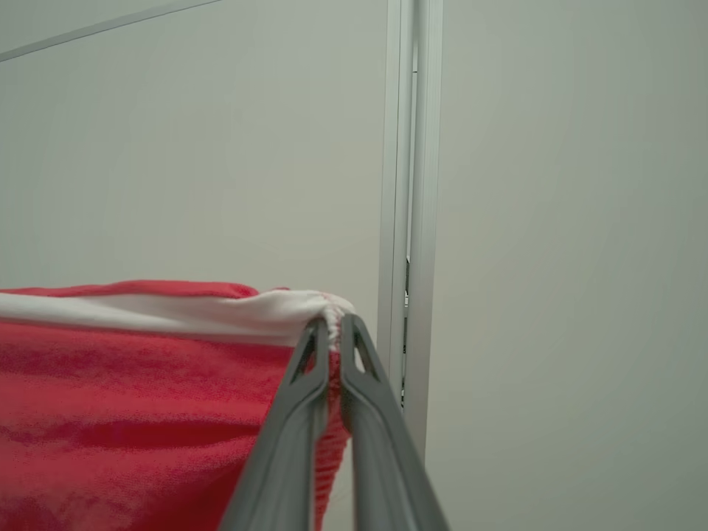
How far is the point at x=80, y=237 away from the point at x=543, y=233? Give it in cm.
79.1
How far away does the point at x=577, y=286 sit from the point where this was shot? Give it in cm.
45.3
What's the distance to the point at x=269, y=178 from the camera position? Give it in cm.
57.3
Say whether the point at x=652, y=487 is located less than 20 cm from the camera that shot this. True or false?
False
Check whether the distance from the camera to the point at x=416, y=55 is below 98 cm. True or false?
True
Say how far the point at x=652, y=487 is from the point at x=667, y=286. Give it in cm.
22.9
